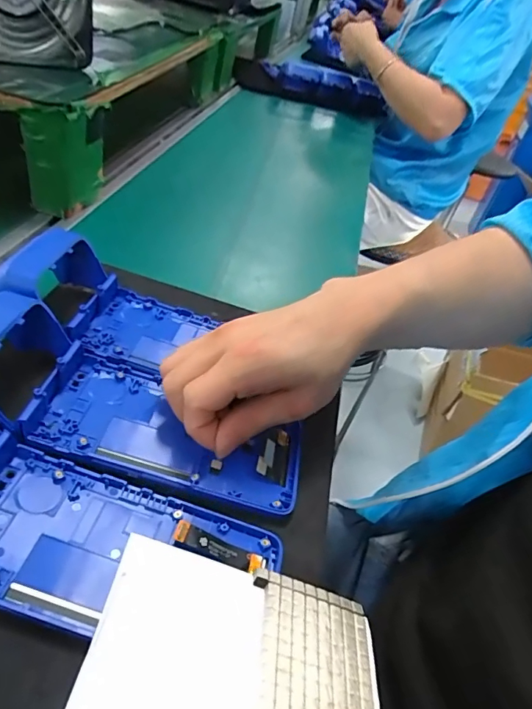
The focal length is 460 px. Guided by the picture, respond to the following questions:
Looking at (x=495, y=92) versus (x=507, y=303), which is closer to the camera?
(x=507, y=303)

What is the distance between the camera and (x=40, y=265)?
318 mm

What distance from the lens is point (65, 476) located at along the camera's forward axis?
24.3 cm

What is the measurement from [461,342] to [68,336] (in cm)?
28.9

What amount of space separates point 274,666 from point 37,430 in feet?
0.593

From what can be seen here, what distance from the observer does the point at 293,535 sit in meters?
0.265

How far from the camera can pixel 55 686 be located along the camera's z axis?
175 millimetres

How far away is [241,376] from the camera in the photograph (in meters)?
0.249

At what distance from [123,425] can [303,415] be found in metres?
0.112

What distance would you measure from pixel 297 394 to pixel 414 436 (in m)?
1.382

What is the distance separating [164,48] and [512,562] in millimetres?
769

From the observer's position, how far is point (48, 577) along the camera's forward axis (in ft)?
0.665

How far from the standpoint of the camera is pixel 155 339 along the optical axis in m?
0.356

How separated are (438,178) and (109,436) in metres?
1.155

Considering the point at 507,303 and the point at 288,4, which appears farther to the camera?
the point at 288,4

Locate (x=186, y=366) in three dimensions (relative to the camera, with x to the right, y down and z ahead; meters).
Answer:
(-0.048, 0.010, 0.273)

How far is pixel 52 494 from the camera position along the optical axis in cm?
23.5

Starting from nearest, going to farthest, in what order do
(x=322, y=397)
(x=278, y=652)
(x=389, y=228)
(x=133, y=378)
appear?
(x=278, y=652) → (x=322, y=397) → (x=133, y=378) → (x=389, y=228)

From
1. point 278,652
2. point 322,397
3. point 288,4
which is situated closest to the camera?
point 278,652

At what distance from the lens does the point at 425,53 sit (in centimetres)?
106.8

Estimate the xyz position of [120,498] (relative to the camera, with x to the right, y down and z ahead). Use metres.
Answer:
(-0.081, 0.081, 0.244)

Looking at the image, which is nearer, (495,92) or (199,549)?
(199,549)

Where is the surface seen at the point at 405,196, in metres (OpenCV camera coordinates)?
(0.338, -0.378, 1.232)
